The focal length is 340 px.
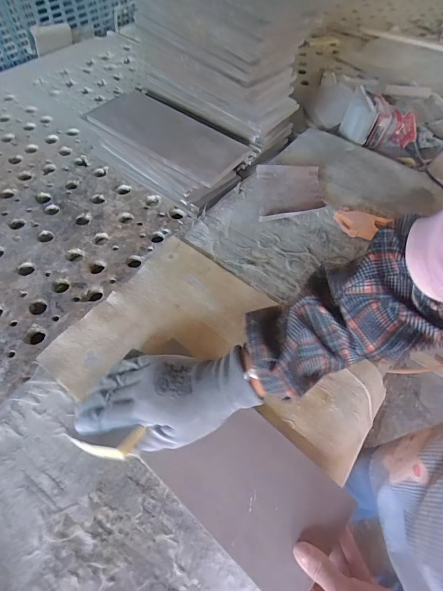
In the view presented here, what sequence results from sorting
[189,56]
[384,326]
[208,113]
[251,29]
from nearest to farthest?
[384,326], [251,29], [189,56], [208,113]

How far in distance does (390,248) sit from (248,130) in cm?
42.8

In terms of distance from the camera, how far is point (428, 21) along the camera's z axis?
3.338ft

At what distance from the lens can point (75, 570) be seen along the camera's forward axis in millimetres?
317

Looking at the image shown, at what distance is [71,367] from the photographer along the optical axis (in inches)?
16.59

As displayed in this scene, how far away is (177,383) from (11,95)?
866mm

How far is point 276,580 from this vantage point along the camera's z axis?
0.317 metres

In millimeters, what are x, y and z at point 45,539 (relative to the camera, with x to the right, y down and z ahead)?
(-169, 235, 328)

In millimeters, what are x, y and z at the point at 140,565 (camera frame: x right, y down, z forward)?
(-77, 256, 323)

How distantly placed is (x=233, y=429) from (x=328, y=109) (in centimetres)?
76.4

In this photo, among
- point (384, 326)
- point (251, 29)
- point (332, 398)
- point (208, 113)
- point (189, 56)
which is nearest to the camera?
point (384, 326)

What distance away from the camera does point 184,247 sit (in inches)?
21.16

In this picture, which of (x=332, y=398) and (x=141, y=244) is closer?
(x=332, y=398)

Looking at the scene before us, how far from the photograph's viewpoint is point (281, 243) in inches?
22.00

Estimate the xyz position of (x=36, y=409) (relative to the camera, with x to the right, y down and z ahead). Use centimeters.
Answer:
(-21.2, 13.1, 39.3)

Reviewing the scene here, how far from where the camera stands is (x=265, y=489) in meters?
0.355

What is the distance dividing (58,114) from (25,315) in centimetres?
54.0

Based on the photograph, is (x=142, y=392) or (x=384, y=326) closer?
(x=384, y=326)

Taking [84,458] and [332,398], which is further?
[332,398]

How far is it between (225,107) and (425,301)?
0.516m

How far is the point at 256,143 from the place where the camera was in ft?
2.099

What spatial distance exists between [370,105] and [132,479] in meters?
0.754

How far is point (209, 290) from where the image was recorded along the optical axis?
1.651 feet
